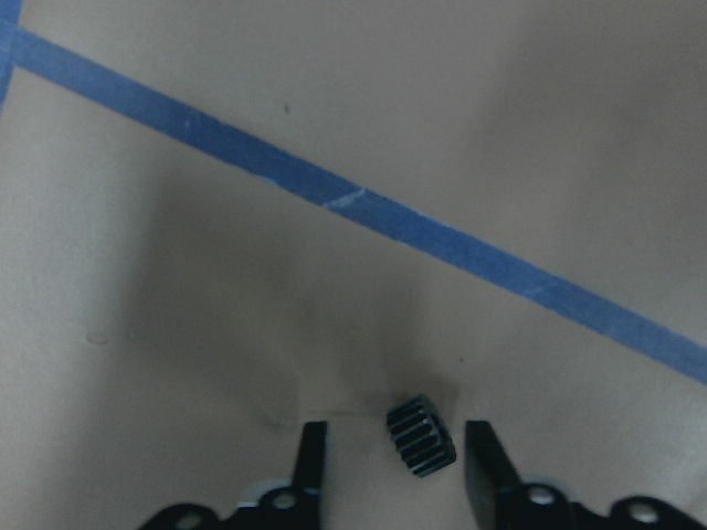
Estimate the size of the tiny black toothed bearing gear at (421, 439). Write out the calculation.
Real size ~ 2.1 cm
Endpoints: (403, 403), (437, 470)
Size in the image = sqrt((437 - 403)**2 + (470 - 403)**2) = 75 px
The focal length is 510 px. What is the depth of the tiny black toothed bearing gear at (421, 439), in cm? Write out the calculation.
Depth = focal length * real size / size in the image = 510 * 2.1 / 75 = 14.3 cm
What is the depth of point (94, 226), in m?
0.15
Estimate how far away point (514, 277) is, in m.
0.15
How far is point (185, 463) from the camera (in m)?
0.17
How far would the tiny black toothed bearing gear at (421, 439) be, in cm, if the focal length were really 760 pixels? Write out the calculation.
Depth = focal length * real size / size in the image = 760 * 2.1 / 75 = 21.3 cm
